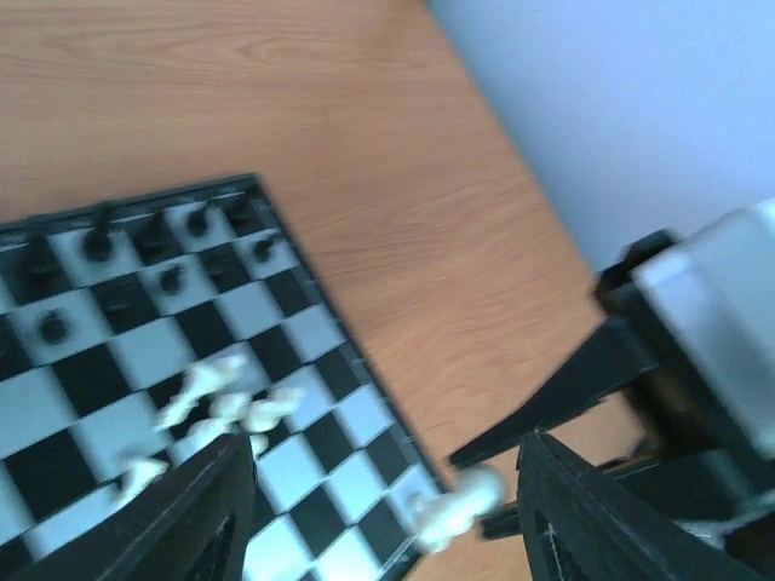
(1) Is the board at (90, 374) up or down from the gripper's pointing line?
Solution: down
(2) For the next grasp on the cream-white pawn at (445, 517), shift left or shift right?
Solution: right
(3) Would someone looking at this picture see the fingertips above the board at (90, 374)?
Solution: no
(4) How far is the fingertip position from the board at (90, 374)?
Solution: 7.9 in
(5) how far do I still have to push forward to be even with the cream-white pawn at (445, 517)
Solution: 1.2 in
